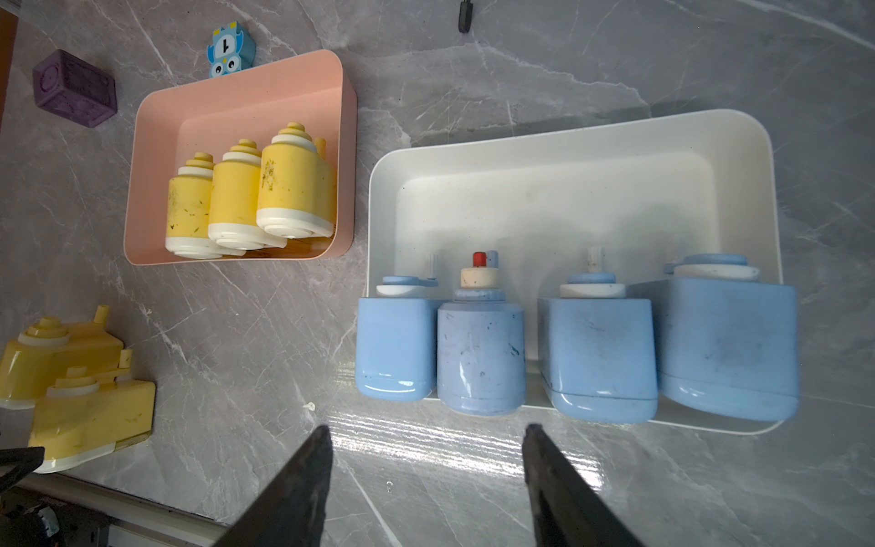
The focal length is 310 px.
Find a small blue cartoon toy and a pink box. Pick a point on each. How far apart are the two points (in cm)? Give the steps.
Small blue cartoon toy: pixel (232, 50), depth ≈ 35.4 cm
Pink box: pixel (198, 116), depth ≈ 37.9 cm
Difference in the image plane ≈ 8.3 cm
Depth difference = 37.9 - 35.4 = 2.5 cm
Distance = √(difference in the image plane² + depth difference²) = √(8.3² + 2.5²) = 8.7 cm
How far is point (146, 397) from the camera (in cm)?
35.1
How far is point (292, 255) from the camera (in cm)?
29.4
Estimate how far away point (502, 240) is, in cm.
26.4
